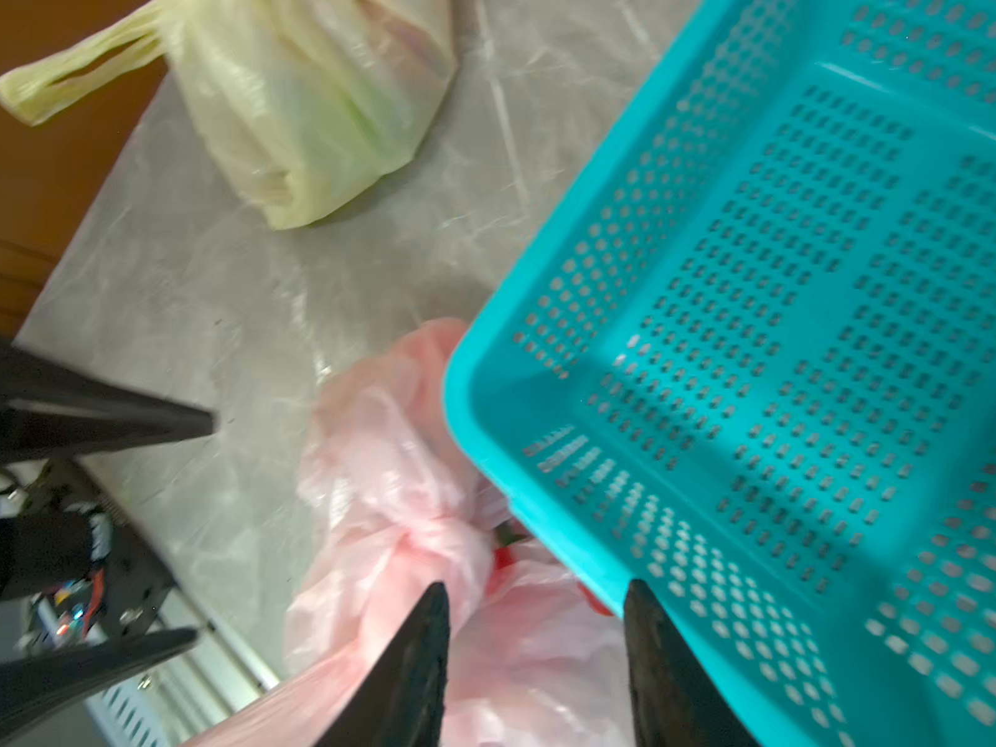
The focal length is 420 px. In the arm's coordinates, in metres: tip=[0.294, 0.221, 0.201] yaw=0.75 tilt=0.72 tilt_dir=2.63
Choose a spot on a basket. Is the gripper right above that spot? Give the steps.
Basket: at (797, 393)
Going straight down, the gripper lands at: (592, 544)
Error right in the picture ≈ 0.112 m
Error up in the picture ≈ 0.070 m
Picture right, in the arm's axes = (cos(yaw), sin(yaw)) = (cos(0.75), sin(0.75)) = (0.732, 0.682)
Picture up, in the arm's axes = (-sin(yaw), cos(yaw)) = (-0.682, 0.732)
Move = error right × picture right + error up × picture up = 0.112 × (0.732, 0.682) + 0.070 × (-0.682, 0.732) = (0.034, 0.128) m
Goal = tip + move = (0.294, 0.221) + (0.034, 0.128) = (0.328, 0.349) m
Length of the move = √(0.034² + 0.128²) = 0.132 m
Lined up (within 0.02 m)? 0.132 ≥ 0.02, so no
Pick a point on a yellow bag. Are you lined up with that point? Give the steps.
Yellow bag: at (311, 84)
Going straight down, the gripper lands at: (592, 544)
Error right in the picture ≈ -0.198 m
Error up in the picture ≈ 0.276 m
Picture right, in the arm's axes = (cos(yaw), sin(yaw)) = (cos(0.75), sin(0.75)) = (0.732, 0.682)
Picture up, in the arm's axes = (-sin(yaw), cos(yaw)) = (-0.682, 0.732)
Move = error right × picture right + error up × picture up = -0.198 × (0.732, 0.682) + 0.276 × (-0.682, 0.732) = (-0.333, 0.067) m
Goal = tip + move = (0.294, 0.221) + (-0.333, 0.067) = (-0.039, 0.288) m
Length of the move = √((-0.333)² + 0.067²) = 0.340 m
Lined up (within 0.02 m)? 0.340 ≥ 0.02, so no
